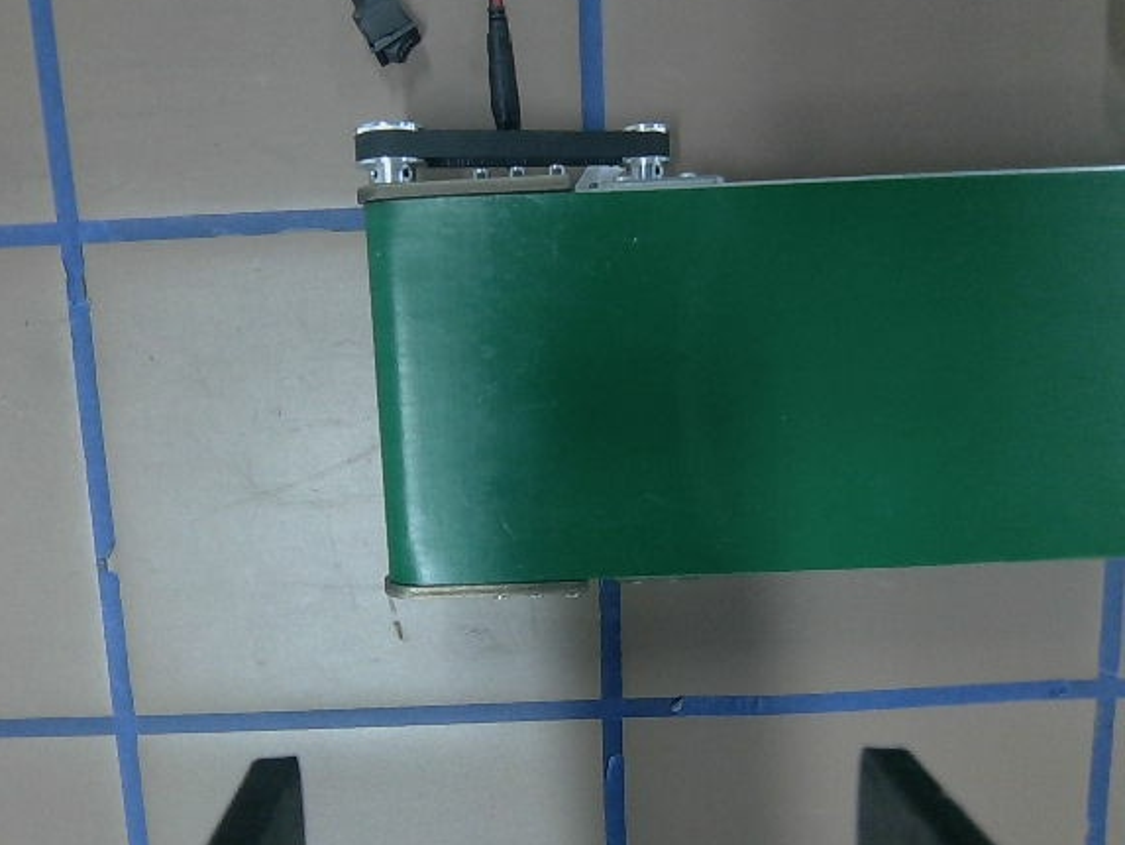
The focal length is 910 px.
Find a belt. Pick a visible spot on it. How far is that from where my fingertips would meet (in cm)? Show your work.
Where the fingertips would meet: pixel (572, 772), depth ≈ 16.0 cm
Belt: pixel (750, 366), depth ≈ 34.8 cm
Forward = object depth − fingertip depth = 34.8 − 16.0 = 18.8 cm
Right of the fingertips ≈ 8.3 cm
Down from the fingertips ≈ -8.8 cm
Straight-line distance = √(forward² + right² + down²) = √(18.8² + 8.3² + (-8.8)²) = 22.4 cm
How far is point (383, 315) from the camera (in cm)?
34.7
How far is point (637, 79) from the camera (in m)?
0.397
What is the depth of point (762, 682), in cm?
44.2
